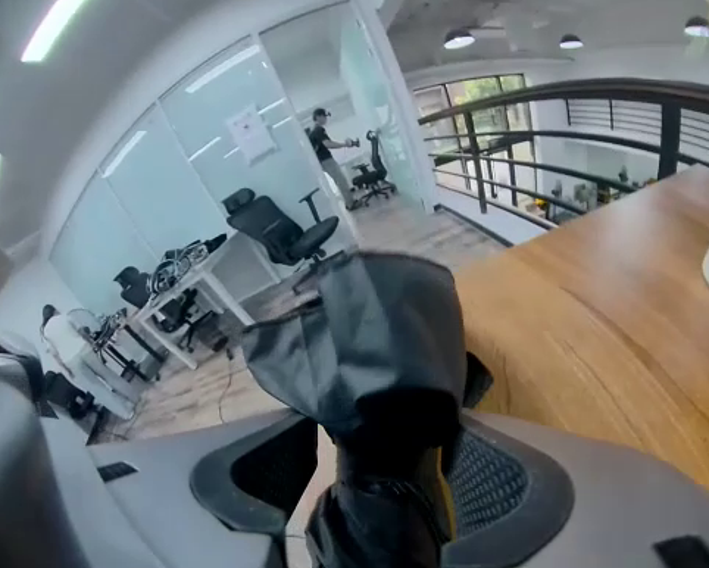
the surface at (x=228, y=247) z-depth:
185.8 centimeters
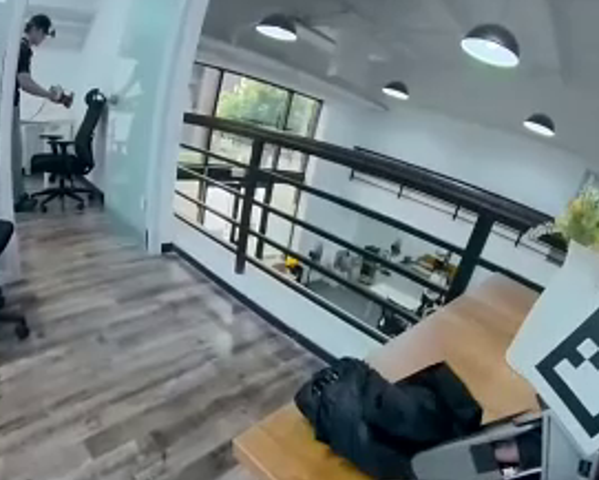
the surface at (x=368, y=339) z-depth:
165.6 centimeters
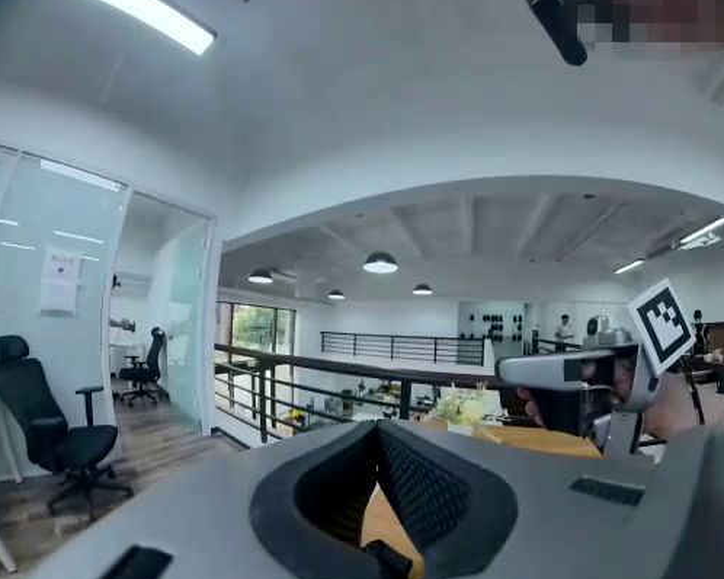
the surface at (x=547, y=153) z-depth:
103.5 centimeters
